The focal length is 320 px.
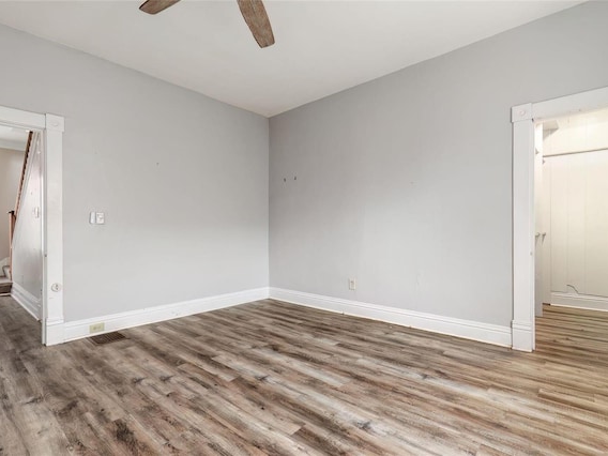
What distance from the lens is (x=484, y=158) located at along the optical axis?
10.0 feet

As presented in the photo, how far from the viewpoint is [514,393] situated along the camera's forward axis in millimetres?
2093

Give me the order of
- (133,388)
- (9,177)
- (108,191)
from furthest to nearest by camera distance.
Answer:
(9,177)
(108,191)
(133,388)

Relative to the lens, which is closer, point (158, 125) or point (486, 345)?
point (486, 345)

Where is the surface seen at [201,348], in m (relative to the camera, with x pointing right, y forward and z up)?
(-0.92, 2.82, -1.08)

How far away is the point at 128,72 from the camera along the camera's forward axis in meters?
3.39

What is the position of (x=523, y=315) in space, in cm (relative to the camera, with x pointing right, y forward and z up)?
(188, 284, -75)

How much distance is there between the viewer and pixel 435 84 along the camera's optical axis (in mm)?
3345

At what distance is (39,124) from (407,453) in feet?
12.2

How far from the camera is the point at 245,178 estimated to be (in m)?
4.67

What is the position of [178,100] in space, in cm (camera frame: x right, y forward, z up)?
(-154, 383, 156)

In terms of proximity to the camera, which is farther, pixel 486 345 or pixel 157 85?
pixel 157 85

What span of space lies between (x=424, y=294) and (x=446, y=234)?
2.19 ft

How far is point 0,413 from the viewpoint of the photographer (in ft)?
5.76

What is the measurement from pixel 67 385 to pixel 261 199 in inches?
131

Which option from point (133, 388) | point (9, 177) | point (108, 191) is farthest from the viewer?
point (9, 177)

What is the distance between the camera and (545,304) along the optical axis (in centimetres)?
464

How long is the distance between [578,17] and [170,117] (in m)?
3.95

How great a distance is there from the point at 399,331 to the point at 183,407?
2.26 m

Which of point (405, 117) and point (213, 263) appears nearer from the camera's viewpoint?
point (405, 117)

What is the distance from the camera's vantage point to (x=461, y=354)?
2729 mm

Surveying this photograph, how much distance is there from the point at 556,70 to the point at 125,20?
3.61 metres

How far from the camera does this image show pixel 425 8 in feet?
8.48
